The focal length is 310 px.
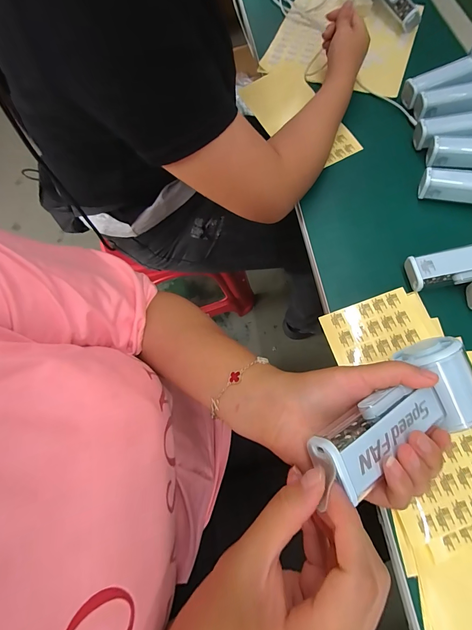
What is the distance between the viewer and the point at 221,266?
63.4 centimetres

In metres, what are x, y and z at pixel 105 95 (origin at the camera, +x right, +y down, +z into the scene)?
(-0.115, -0.200, 0.266)

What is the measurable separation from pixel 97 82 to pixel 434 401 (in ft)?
1.240

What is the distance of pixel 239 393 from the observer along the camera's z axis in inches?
9.68

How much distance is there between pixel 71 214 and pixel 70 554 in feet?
1.682

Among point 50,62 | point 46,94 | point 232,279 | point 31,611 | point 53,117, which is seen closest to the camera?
point 31,611

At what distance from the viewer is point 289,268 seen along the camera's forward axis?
2.175 feet

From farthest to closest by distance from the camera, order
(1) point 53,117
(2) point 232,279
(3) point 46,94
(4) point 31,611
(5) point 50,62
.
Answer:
(2) point 232,279, (1) point 53,117, (3) point 46,94, (5) point 50,62, (4) point 31,611

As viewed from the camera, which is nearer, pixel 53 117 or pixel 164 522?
pixel 164 522

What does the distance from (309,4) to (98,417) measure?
0.747 m

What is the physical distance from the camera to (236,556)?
19.2 cm

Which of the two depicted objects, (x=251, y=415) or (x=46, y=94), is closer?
(x=251, y=415)

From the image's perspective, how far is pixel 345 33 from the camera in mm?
371

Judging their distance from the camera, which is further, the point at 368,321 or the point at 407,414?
the point at 368,321

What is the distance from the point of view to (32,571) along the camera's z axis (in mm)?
213

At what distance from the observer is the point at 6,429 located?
0.689ft

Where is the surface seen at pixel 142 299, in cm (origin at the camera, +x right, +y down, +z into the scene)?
(-9.7, -2.3, 35.2)

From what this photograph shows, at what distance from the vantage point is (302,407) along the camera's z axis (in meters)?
0.221

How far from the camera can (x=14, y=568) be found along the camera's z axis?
0.208 m

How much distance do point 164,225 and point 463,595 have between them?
593 millimetres

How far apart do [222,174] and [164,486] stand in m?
0.296

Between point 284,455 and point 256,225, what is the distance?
0.427 meters

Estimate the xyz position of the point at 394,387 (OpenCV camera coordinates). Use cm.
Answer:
(11.8, 5.0, 21.9)
